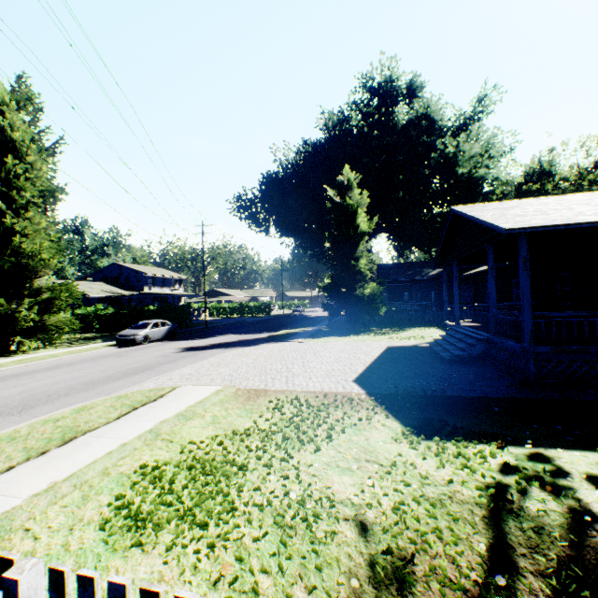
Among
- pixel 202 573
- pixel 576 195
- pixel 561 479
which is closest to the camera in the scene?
pixel 202 573

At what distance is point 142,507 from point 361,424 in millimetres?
4167

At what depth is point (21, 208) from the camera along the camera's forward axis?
63.3ft

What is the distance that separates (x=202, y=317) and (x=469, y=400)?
171ft

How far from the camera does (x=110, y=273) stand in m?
49.4

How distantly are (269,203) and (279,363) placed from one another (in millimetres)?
42838

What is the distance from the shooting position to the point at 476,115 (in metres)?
49.0

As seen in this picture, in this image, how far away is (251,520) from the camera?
375cm

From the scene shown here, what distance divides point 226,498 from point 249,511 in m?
0.37

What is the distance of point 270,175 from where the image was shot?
47812mm

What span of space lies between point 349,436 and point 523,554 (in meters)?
2.87

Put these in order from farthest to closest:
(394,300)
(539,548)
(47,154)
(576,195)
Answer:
1. (394,300)
2. (47,154)
3. (576,195)
4. (539,548)

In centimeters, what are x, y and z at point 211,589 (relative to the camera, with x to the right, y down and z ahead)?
(-91, 301, 311)

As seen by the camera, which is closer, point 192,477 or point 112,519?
point 112,519

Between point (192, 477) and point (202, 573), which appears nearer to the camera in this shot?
point (202, 573)

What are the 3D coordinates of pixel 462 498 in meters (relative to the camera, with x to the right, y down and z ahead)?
(2.27, 2.77, 4.16)

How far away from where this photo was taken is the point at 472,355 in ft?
38.2

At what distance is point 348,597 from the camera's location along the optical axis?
320 cm

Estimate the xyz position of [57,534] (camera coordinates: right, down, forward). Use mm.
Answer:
(-2894, 2826, 3582)

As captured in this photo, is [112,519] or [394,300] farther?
[394,300]

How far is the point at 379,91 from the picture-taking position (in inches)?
1921

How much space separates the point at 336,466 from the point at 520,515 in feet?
8.11

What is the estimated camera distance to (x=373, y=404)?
7.46 metres
